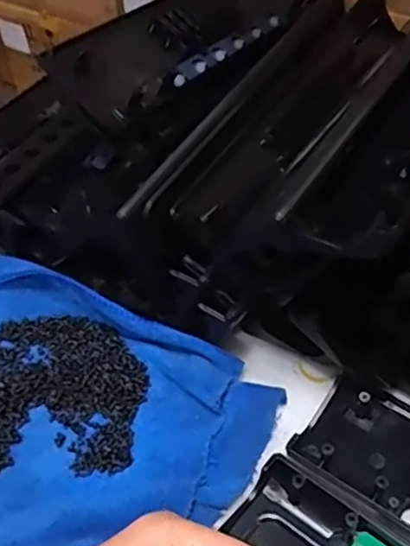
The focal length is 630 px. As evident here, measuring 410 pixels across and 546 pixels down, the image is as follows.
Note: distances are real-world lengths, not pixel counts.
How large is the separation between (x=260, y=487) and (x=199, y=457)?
3.6 cm

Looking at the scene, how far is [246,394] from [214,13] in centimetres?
26.8

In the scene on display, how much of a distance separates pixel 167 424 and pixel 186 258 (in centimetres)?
9.2

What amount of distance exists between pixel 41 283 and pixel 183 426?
0.427 feet

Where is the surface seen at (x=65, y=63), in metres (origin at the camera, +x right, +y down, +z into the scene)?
(-0.079, -0.119, 0.366)

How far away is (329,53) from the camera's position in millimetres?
414

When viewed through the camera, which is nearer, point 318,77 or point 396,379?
point 396,379

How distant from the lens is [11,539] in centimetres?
30.8

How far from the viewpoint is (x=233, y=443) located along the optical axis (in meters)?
0.338

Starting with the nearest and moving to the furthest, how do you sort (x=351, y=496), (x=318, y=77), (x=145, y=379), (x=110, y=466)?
(x=351, y=496) → (x=110, y=466) → (x=145, y=379) → (x=318, y=77)

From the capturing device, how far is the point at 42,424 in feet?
1.159

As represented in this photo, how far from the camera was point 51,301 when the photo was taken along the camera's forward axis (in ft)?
1.322

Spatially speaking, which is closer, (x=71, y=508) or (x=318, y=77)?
(x=71, y=508)

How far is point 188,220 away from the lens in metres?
0.337

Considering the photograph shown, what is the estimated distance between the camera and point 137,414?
353mm

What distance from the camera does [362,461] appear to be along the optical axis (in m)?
0.328

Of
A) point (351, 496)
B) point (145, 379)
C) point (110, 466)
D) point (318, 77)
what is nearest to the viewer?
point (351, 496)

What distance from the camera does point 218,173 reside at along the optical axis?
13.85 inches

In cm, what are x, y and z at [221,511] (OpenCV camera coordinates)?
(0.8, 12.0, 31.5)

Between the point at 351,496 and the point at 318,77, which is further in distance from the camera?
the point at 318,77

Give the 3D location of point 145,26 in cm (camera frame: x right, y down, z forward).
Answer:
(-3.8, -16.0, 41.4)

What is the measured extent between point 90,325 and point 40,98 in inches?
9.79
